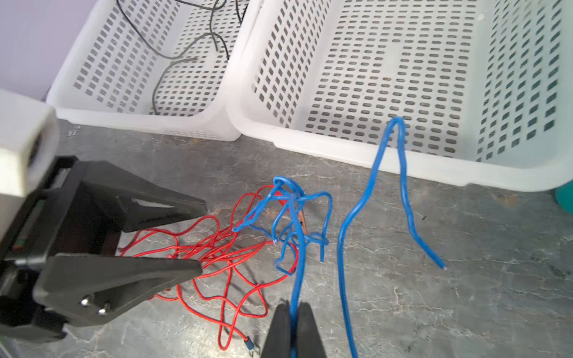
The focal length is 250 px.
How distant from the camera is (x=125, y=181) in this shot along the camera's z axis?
0.576 ft

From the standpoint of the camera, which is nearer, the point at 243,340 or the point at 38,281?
the point at 38,281

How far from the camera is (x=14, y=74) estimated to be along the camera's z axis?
1.650 feet

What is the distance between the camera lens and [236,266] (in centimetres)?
29.0

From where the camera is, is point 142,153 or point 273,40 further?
point 142,153

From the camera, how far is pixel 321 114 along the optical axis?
0.314 metres

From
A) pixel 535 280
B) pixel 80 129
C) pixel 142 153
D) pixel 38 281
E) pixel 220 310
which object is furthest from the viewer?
pixel 80 129

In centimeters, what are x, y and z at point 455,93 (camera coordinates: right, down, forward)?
(19.3, -9.1, 27.8)

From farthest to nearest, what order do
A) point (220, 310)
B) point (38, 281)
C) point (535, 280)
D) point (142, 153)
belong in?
point (142, 153)
point (220, 310)
point (535, 280)
point (38, 281)

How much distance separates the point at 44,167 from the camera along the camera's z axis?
0.381 feet

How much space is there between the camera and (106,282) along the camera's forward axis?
0.140 meters

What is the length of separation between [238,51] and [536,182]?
10.04 inches

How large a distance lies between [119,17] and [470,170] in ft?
1.589

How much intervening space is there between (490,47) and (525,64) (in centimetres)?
6.9

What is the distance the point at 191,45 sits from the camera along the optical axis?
40.4 cm

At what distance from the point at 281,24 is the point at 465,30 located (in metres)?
0.226

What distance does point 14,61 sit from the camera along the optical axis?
500 millimetres

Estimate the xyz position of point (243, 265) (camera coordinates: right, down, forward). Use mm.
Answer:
(-49, 93, 287)

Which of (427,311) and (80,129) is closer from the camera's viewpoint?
(427,311)

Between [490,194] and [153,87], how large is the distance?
48.7cm

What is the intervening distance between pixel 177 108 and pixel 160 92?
0.057 m

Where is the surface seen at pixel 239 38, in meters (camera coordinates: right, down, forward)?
(-0.048, -0.136, 0.255)

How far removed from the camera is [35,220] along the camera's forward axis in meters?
0.146
